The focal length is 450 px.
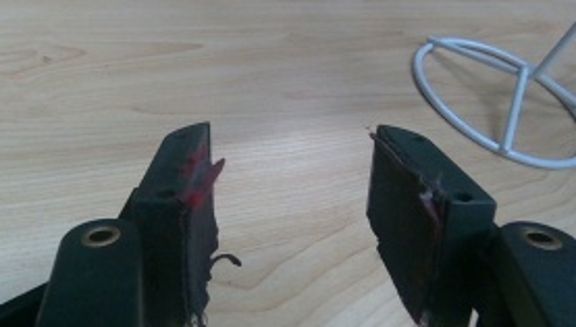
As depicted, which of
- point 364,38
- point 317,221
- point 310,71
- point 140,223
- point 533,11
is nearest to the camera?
point 140,223

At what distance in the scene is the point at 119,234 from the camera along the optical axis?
69 millimetres

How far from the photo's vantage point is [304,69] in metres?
0.298

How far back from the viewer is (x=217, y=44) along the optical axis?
0.946ft

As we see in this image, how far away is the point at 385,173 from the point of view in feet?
0.314

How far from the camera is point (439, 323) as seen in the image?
0.268 ft

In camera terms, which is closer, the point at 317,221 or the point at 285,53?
the point at 317,221

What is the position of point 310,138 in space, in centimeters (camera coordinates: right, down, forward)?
(1.2, -1.4, 25.5)

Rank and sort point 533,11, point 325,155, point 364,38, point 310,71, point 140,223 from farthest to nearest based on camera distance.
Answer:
point 533,11 → point 364,38 → point 310,71 → point 325,155 → point 140,223

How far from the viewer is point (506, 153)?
0.293m

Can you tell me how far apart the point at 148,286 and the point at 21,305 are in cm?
1.9

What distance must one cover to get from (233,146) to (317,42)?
0.130m

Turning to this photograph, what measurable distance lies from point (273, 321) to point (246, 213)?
0.051m

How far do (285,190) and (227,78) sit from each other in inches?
3.38

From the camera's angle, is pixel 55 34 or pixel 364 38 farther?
pixel 364 38

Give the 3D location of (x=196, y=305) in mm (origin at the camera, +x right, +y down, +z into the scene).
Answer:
(-17, 25, 81)

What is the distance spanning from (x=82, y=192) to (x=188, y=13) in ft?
0.536

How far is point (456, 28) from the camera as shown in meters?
0.410

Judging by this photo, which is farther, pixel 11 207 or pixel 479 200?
pixel 11 207

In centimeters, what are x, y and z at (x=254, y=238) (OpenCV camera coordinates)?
(-1.5, 3.3, 20.0)

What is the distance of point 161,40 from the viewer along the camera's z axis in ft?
0.900

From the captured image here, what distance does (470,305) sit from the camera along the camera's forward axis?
8.0cm

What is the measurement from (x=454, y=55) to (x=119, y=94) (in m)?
0.271
